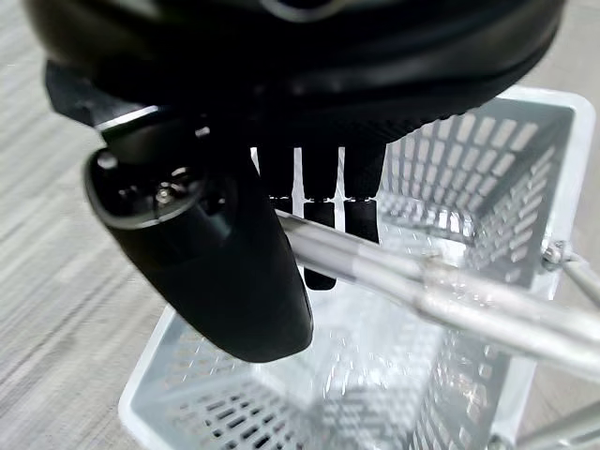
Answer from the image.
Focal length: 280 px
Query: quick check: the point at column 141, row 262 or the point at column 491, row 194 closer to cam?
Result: The point at column 141, row 262.
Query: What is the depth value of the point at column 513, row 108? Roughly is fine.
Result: Approx. 23 cm.
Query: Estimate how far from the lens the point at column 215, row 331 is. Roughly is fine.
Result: Approx. 8 cm.
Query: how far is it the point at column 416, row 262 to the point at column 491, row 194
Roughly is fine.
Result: Approx. 30 cm.
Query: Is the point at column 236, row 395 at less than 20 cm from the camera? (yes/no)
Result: No.
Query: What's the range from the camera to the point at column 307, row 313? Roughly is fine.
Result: Approx. 10 cm.
